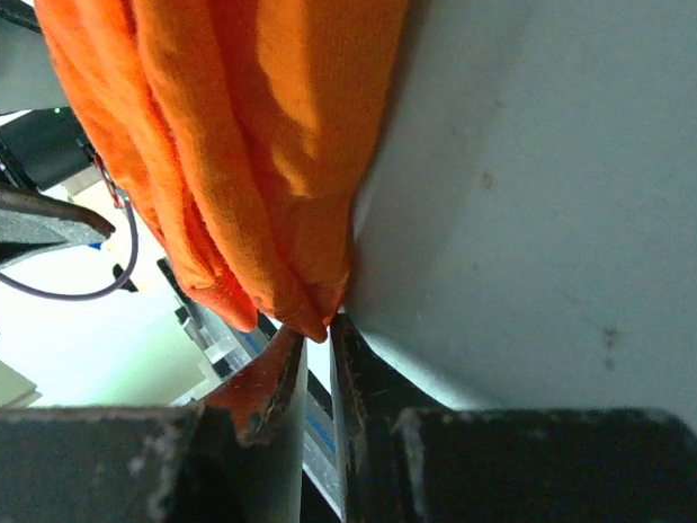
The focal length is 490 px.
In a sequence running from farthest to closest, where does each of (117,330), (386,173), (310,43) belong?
(117,330), (386,173), (310,43)

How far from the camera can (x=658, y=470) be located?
3.3 cm

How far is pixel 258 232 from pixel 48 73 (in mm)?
127

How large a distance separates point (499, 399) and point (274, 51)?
76 mm

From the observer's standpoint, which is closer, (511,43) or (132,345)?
(511,43)

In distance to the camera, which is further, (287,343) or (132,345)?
(132,345)

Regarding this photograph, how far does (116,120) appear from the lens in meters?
0.103

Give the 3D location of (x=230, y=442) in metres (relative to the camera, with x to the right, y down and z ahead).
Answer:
(-0.010, 0.016, 0.041)

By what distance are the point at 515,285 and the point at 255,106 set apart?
0.047 meters

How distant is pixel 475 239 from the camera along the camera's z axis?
0.242 ft

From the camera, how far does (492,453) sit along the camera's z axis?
0.033m

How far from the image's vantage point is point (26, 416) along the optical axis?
33 millimetres

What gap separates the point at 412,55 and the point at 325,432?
0.950ft

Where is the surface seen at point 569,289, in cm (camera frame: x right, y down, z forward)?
(2.8, 0.4, 6.4)

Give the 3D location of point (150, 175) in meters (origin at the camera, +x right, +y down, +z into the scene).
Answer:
(-0.041, -0.018, 0.097)

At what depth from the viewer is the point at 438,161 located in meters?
0.070

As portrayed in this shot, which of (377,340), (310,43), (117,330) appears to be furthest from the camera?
(117,330)

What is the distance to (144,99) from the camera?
0.267 ft

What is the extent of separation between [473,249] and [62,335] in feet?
5.704

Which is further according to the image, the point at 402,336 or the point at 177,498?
the point at 402,336

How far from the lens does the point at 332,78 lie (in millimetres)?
64

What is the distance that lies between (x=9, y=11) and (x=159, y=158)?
9.9 cm

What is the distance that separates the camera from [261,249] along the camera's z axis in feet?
0.303
